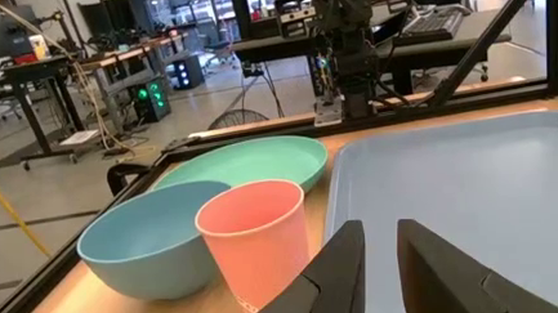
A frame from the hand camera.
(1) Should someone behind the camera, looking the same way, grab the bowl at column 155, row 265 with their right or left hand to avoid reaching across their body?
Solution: Left.
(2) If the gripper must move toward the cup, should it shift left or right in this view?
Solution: Left.
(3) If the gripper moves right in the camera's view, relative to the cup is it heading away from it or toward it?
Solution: Away from it.
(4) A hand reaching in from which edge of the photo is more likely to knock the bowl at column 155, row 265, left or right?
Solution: Left.
